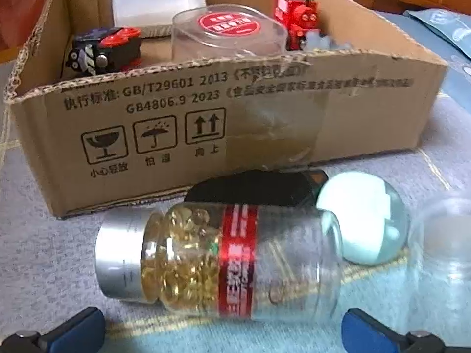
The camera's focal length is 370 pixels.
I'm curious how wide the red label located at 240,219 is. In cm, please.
1.2 cm

